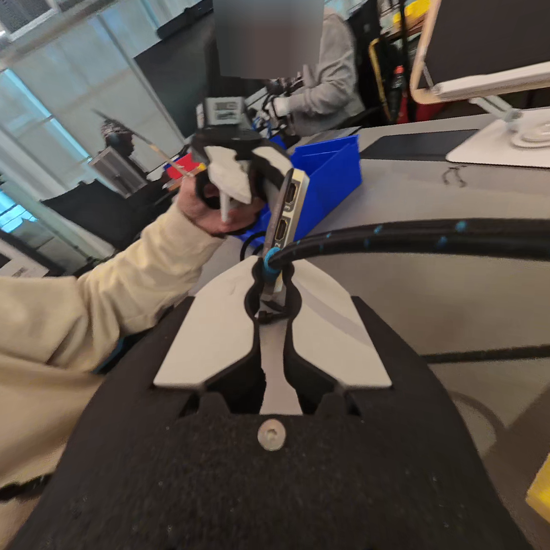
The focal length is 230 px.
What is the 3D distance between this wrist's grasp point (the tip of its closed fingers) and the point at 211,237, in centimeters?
21.7

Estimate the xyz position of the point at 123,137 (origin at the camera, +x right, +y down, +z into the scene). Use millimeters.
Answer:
(-1352, -1231, 2065)

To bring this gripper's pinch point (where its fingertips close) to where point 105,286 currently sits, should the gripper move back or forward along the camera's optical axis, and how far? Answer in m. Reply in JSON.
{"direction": "forward", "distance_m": 0.242}

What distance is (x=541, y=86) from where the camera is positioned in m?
0.277

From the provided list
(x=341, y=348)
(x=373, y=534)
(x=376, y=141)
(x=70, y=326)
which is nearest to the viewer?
(x=373, y=534)

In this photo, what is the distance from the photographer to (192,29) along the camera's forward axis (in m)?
2.882

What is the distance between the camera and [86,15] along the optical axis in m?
3.394

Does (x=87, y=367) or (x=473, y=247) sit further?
(x=87, y=367)

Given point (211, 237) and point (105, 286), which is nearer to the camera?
point (211, 237)

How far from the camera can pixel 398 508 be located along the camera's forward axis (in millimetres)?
40

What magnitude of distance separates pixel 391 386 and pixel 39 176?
5.821 m

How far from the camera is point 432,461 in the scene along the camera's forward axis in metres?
0.049

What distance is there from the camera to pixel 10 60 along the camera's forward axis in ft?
10.874

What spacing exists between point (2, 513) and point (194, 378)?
34.6 centimetres

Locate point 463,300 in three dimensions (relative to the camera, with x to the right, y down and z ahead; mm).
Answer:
(208, 28, 255)

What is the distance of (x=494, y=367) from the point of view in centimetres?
20.3

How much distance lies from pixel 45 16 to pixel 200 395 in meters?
4.989

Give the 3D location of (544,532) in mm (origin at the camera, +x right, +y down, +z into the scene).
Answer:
(163, 155, 139)

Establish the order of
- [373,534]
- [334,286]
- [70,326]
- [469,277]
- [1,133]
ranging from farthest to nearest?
[1,133] → [70,326] → [469,277] → [334,286] → [373,534]

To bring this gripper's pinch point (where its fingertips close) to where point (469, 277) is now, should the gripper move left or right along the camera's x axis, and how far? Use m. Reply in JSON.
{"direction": "right", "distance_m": 0.227}

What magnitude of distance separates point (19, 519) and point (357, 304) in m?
0.384

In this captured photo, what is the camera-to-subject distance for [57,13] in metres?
2.819

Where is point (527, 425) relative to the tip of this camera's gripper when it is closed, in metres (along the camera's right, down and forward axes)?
(0.188, 0.122, 0.029)

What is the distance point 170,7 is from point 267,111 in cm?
431.8

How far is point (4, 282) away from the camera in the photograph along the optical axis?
33.3 cm

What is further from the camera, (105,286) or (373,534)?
(105,286)

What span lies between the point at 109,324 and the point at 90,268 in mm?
4632
